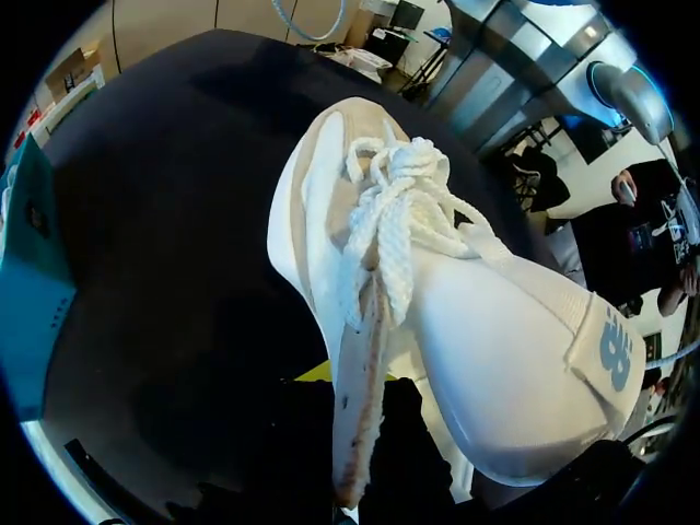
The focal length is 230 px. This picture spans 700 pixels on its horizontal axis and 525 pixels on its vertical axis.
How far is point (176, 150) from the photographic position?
8.45 inches

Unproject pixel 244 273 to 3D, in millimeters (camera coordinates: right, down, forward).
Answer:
(-98, 6, 204)

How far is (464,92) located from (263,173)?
2.221 ft

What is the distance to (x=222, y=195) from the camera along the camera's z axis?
0.718 feet

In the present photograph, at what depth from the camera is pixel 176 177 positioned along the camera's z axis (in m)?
0.206

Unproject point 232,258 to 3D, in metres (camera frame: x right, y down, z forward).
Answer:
(-0.111, -0.009, 0.204)

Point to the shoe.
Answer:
(480, 328)

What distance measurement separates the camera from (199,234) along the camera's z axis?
20.0 centimetres

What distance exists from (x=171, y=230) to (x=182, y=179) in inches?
2.66

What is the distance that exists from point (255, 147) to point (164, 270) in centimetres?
18.5

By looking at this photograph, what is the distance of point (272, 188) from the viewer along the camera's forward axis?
0.784 ft

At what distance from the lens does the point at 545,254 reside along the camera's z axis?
0.398 metres

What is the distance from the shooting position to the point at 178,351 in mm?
162

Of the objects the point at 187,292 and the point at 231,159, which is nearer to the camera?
the point at 187,292

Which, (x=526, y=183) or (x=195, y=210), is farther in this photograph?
(x=526, y=183)

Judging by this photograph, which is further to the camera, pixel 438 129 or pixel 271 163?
pixel 438 129

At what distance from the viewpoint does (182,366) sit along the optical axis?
0.158 m

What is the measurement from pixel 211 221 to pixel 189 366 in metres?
0.146
